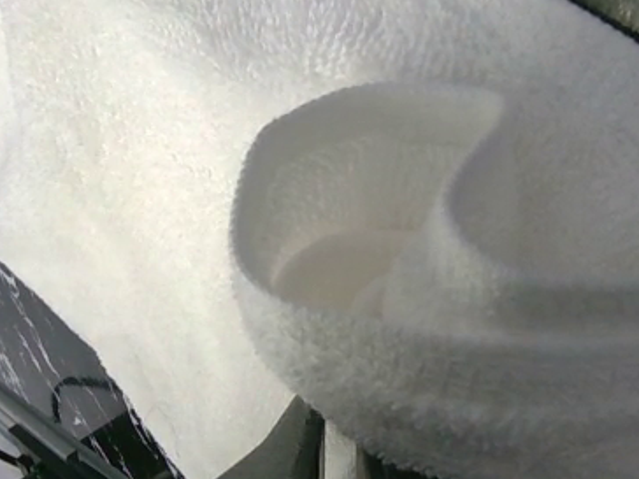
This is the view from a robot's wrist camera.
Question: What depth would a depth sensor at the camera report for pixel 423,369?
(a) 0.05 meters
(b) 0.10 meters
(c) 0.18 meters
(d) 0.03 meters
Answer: (b)

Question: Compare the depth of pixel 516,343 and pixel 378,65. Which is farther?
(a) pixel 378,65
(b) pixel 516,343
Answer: (a)

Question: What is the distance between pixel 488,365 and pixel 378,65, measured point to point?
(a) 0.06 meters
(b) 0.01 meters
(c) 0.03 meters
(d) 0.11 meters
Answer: (a)

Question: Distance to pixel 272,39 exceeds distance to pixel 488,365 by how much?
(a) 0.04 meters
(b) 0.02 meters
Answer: (a)

